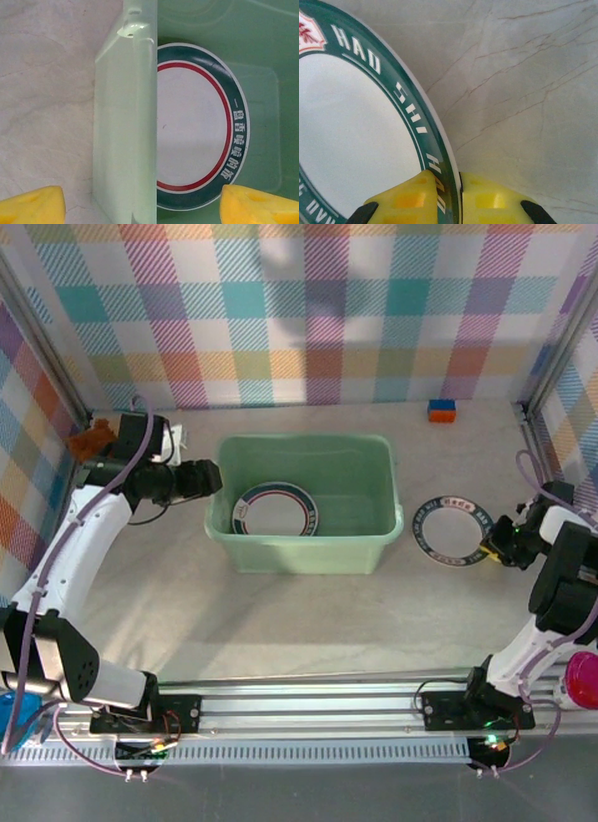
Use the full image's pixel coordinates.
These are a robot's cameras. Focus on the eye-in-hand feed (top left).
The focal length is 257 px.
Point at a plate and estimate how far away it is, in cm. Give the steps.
Location: (196, 128)
Endpoints: (203, 48), (203, 206)
Size in the image = 206 - 48 = 158 px
Real size ≈ 17.9 cm
Depth = focal length × real size / size in the image = 257 × 17.9 / 158 = 29.1 cm
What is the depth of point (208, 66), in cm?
30.1
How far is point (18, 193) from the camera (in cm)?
26.3
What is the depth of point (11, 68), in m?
0.270
